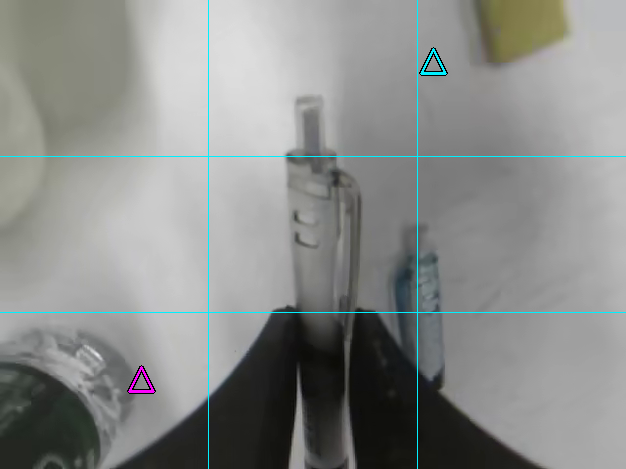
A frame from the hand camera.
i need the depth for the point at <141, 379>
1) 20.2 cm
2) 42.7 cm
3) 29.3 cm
1)
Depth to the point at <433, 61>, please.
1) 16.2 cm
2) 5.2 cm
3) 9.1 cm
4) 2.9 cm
1)
